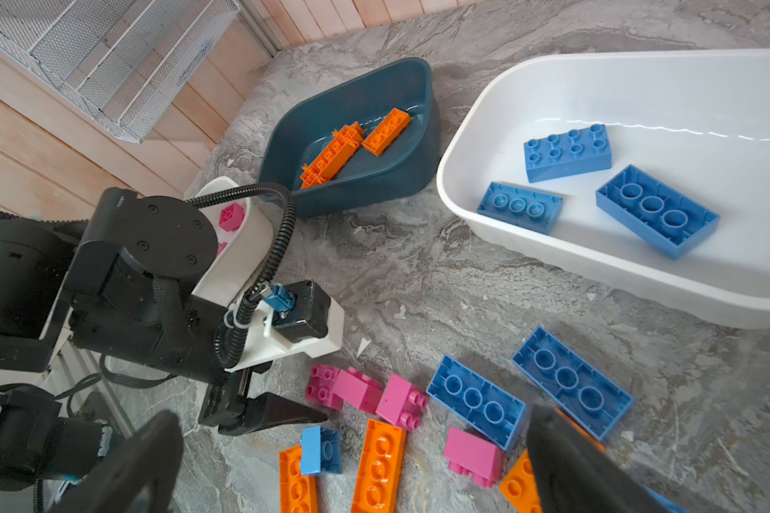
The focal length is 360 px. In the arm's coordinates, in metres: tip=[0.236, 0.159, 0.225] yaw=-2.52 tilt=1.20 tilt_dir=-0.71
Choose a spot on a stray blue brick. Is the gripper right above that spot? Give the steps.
Stray blue brick: at (487, 407)
Spot straight below the gripper: (508, 480)
Gap right in the picture: about -0.002 m
Gap up in the picture: about 0.040 m
Picture right, in the arm's axes = (cos(yaw), sin(yaw)) = (cos(-2.52), sin(-2.52)) = (-0.813, -0.582)
Picture up, in the arm's axes = (-sin(yaw), cos(yaw)) = (0.582, -0.813)
Move = gap right * picture right + gap up * picture up = -0.002 * (-0.813, -0.582) + 0.040 * (0.582, -0.813) = (0.025, -0.031) m
Goal = tip + move = (0.236, 0.159) + (0.025, -0.031) = (0.261, 0.128) m
Distance to move = sqrt(0.025^2 + (-0.031)^2) = 0.040 m
Lined up (within 0.02 m)? 0.040 >= 0.02, so no
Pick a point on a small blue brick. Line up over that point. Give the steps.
Small blue brick: at (572, 153)
Spot straight below the gripper: (508, 480)
Gap right in the picture: about 0.114 m
Gap up in the picture: about 0.210 m
Picture right, in the arm's axes = (cos(yaw), sin(yaw)) = (cos(-2.52), sin(-2.52)) = (-0.813, -0.582)
Picture up, in the arm's axes = (-sin(yaw), cos(yaw)) = (0.582, -0.813)
Move = gap right * picture right + gap up * picture up = 0.114 * (-0.813, -0.582) + 0.210 * (0.582, -0.813) = (0.030, -0.237) m
Goal = tip + move = (0.236, 0.159) + (0.030, -0.237) = (0.266, -0.078) m
Distance to move = sqrt(0.030^2 + (-0.237)^2) = 0.239 m
Already lined up (within 0.02 m)? 0.239 >= 0.02, so no
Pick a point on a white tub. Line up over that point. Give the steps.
White tub: at (759, 129)
Spot straight below the gripper: (508, 480)
Gap right in the picture: about 0.222 m
Gap up in the picture: about 0.183 m
Picture right, in the arm's axes = (cos(yaw), sin(yaw)) = (cos(-2.52), sin(-2.52)) = (-0.813, -0.582)
Picture up, in the arm's axes = (-sin(yaw), cos(yaw)) = (0.582, -0.813)
Move = gap right * picture right + gap up * picture up = 0.222 * (-0.813, -0.582) + 0.183 * (0.582, -0.813) = (-0.074, -0.278) m
Goal = tip + move = (0.236, 0.159) + (-0.074, -0.278) = (0.162, -0.119) m
Distance to move = sqrt((-0.074)^2 + (-0.278)^2) = 0.288 m
Already lined up (within 0.02 m)? 0.288 >= 0.02, so no
